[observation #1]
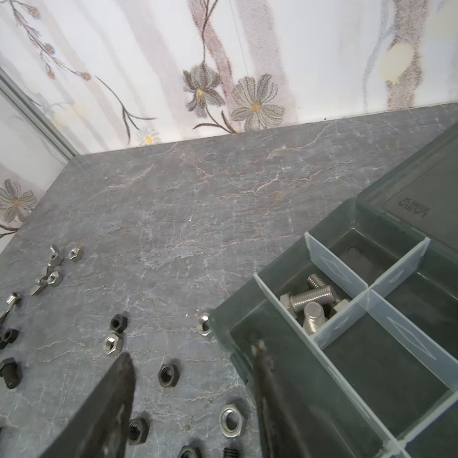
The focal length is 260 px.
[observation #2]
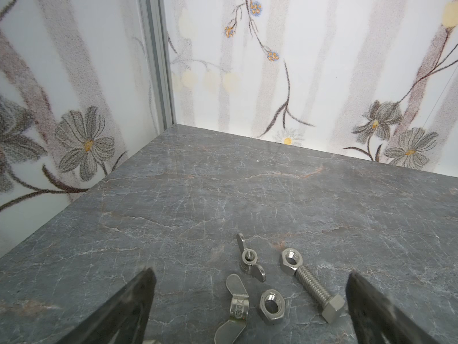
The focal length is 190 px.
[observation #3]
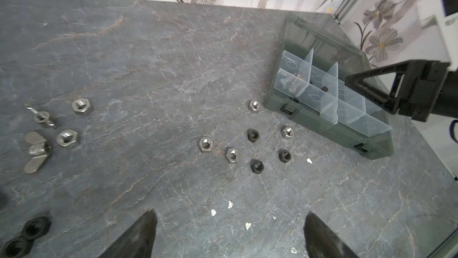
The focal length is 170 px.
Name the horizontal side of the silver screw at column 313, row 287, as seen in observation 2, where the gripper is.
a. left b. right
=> a. left
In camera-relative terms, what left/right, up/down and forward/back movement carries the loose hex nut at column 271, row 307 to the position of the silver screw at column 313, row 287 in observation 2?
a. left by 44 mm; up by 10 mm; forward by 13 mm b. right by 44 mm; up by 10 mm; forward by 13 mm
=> b. right by 44 mm; up by 10 mm; forward by 13 mm
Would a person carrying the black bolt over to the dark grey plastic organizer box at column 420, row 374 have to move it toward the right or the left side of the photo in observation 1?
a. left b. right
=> b. right
